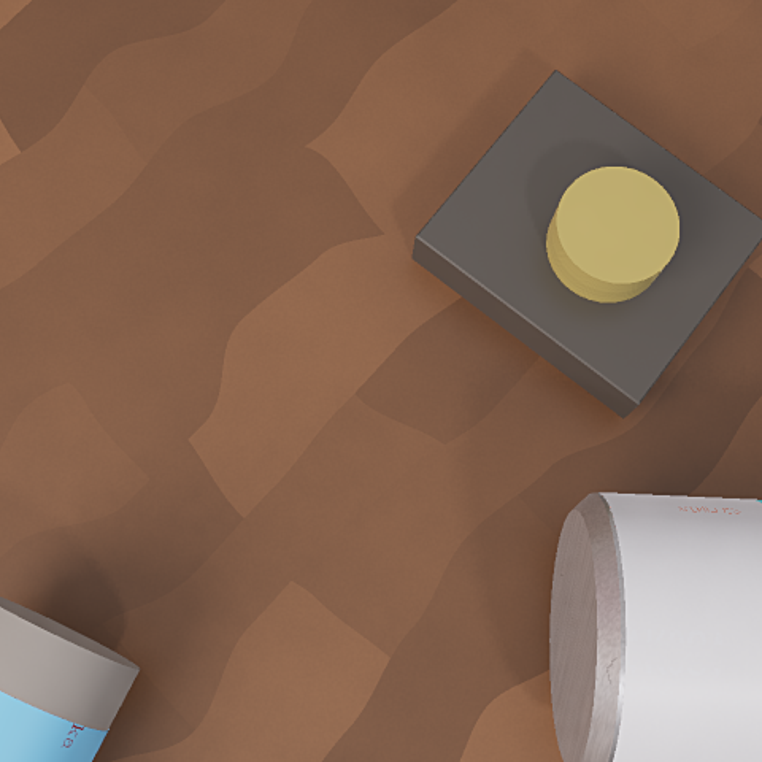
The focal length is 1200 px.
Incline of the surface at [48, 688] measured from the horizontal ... 26°
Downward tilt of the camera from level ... 76°
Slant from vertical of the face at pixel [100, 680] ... 37°
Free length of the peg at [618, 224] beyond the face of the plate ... 0.6 inches
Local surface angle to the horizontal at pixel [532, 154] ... 0°
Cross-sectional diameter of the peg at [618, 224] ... 1.2 inches
